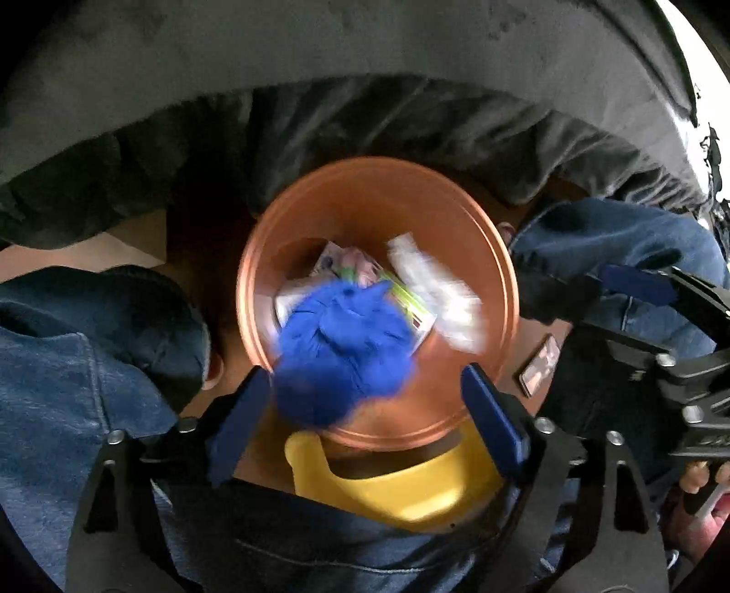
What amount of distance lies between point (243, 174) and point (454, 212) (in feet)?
0.612

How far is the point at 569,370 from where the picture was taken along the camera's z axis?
0.202 meters

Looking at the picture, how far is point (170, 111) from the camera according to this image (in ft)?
0.344

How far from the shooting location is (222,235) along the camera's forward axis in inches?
16.99

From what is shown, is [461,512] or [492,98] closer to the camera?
[492,98]

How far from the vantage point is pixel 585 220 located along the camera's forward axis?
0.293 meters

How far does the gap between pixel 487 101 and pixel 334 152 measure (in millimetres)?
128

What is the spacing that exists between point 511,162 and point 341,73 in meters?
0.200

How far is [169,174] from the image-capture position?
6.23 inches

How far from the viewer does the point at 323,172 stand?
0.199m

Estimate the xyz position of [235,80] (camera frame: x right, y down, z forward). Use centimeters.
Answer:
(-6.8, -11.1, 10.0)

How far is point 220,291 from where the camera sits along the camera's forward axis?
1.399 feet

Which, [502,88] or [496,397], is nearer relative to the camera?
[496,397]

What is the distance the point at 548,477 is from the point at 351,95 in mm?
200

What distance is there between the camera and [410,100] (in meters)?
0.159

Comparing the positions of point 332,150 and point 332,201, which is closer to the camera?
point 332,150

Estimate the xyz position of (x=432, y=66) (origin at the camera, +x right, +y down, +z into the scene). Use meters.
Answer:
(0.037, -0.131, 0.116)
